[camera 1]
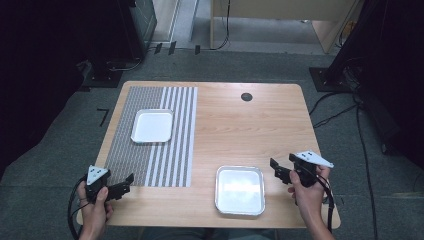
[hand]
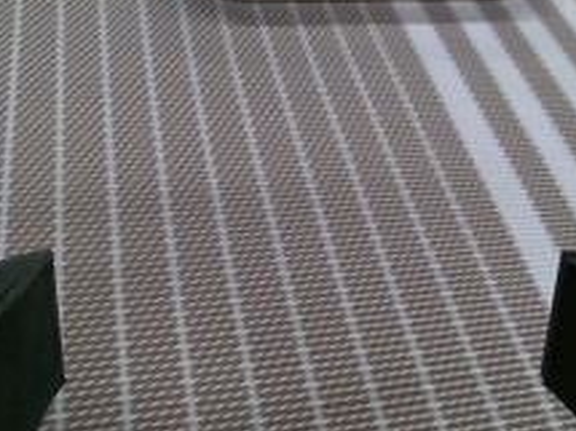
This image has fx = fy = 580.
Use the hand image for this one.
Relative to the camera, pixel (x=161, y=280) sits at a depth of 0.130 m.
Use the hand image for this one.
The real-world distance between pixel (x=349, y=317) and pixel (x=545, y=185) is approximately 0.076 m.
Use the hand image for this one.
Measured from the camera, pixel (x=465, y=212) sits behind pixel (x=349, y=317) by 0.026 m.
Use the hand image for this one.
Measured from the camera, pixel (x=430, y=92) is 0.187 m away.
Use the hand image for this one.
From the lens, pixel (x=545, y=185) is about 0.170 m away.
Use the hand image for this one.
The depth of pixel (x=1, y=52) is 0.166 m.
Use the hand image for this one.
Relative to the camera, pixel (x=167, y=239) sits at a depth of 0.137 m.
